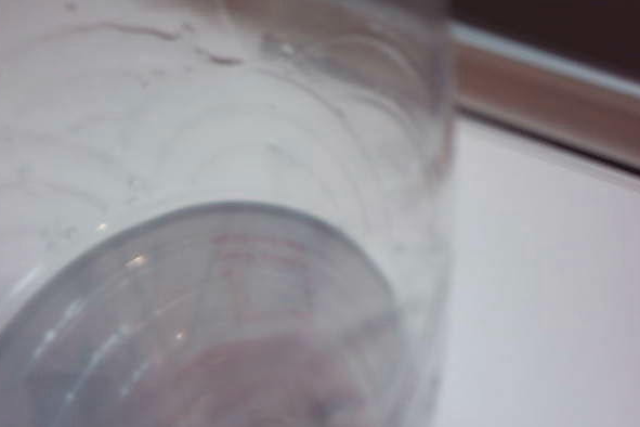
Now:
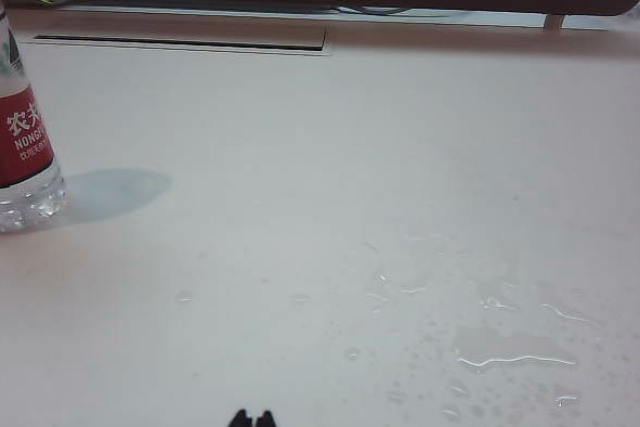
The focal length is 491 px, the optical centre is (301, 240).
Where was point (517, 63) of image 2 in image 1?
out of view
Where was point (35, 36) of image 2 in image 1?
[261, 37]
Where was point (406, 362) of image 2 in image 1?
out of view
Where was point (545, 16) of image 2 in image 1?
out of view
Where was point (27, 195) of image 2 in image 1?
out of view
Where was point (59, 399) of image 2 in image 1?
out of view
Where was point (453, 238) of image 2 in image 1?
out of view
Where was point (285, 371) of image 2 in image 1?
out of view
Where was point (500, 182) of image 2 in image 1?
out of view
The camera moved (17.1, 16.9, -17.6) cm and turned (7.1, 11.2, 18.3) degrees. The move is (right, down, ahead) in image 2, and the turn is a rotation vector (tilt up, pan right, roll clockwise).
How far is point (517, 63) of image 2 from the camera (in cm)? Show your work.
Match in image 1: out of view, so can't triangulate
Depth ~ 59.2 cm
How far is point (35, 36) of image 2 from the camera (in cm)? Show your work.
Match in image 1: (261, 37)
Lens distortion: small
Without the rotation = (261, 37) rotated by (-7.1, -11.2, -18.3) degrees = (113, 134)
Parallax in y = 134 - 36 = 98 px
Pixels from centre = 134 - 240 = -106 px
Depth = (focal length * move down - pixels from centre * move ahead) / parallax = (491 * 16.9 - (-106) * (-17.6)) / 98 = (8297.9 - 1865.6) / 98 = 6432.3 / 98 = 65.6 cm
